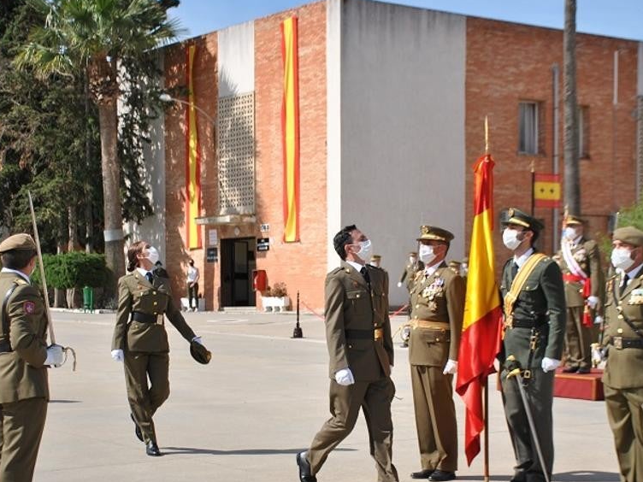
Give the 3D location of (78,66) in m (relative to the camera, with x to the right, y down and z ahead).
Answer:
(-8.02, -5.77, 39.74)

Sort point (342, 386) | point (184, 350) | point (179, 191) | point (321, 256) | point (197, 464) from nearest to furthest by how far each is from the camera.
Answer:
1. point (342, 386)
2. point (197, 464)
3. point (184, 350)
4. point (321, 256)
5. point (179, 191)

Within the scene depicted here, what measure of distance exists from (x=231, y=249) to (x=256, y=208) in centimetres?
243

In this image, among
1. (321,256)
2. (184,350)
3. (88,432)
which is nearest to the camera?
(88,432)

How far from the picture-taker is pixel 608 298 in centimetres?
817

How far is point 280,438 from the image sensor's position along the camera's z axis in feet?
36.2

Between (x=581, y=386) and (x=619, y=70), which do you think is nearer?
(x=581, y=386)

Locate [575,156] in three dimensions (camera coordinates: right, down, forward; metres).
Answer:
(5.99, -1.99, 28.19)

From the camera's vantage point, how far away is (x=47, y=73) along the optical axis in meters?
39.5

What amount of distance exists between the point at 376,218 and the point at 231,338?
10957 mm

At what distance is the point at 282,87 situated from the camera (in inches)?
1447

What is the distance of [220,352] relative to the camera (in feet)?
70.6

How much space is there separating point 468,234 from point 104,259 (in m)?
12.5

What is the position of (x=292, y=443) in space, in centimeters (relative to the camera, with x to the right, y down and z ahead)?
(-27, 182, 1076)

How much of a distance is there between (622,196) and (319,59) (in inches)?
484

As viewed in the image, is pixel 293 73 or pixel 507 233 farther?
pixel 293 73

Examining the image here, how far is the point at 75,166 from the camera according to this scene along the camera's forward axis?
4188 centimetres

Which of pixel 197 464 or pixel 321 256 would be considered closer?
pixel 197 464

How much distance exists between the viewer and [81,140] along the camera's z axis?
41.8m

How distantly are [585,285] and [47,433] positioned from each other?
23.9ft

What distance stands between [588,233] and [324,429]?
106 ft

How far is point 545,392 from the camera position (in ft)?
27.6

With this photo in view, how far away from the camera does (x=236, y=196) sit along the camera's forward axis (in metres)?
38.7
